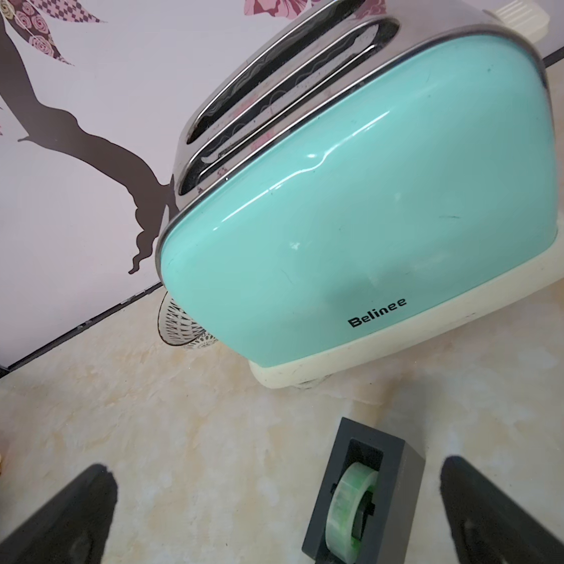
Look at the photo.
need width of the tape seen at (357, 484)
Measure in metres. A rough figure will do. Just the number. 0.02
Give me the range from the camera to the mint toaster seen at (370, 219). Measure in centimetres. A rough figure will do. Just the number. 19
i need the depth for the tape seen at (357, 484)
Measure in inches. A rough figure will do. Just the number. 8
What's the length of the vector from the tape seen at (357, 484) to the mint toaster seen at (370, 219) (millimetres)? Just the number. 144
